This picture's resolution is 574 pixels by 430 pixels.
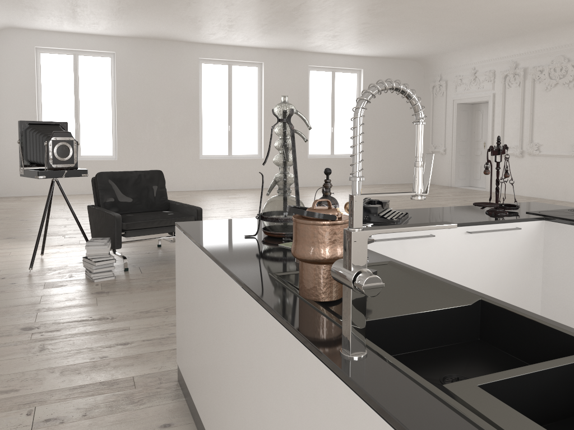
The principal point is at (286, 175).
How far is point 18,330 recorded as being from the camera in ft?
11.3

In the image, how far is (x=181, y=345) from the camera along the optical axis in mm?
2585

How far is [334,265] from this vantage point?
3.52ft

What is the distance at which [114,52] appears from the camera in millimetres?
12167

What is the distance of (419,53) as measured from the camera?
555 inches

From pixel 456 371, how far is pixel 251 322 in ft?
1.93

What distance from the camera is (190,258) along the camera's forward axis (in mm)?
2318

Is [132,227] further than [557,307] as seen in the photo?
Yes

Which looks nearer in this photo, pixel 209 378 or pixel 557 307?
pixel 209 378

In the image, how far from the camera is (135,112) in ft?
40.4

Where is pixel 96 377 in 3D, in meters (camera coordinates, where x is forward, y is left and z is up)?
(2.78, 1.07, -1.13)

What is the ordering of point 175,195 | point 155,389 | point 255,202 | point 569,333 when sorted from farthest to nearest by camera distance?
point 175,195 → point 255,202 → point 155,389 → point 569,333

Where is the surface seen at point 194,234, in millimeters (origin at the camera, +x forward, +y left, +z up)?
(2338, 435, -281)

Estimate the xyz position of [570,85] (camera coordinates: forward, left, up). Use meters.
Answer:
(10.90, -6.24, 1.97)

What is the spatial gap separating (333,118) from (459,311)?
43.9 feet

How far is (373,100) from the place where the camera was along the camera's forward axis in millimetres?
14899

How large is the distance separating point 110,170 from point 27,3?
14.2ft

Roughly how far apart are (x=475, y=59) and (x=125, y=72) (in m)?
9.20

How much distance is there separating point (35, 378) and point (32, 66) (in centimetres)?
1036

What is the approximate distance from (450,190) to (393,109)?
3265 mm

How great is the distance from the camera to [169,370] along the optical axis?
2.87 meters

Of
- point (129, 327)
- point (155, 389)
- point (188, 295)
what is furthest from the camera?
point (129, 327)
